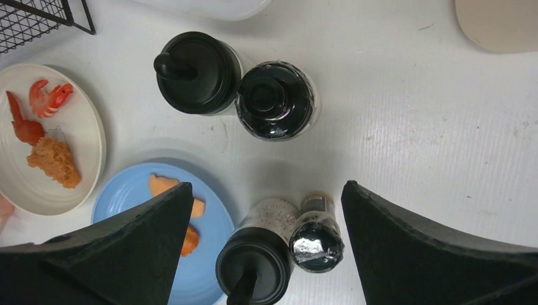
Can you estimate how wide the black-lidded jar at (x=277, y=101) actually is in inches? Leave out the unit.
=> 2.3
How far off is the cream plate at (x=28, y=189) from whoever took this picture in inches? Leave out the unit.
=> 15.1
Which one is more distant from the lens: the black-lidded jar at (x=277, y=101) or the blue plate at (x=196, y=290)?
=> blue plate
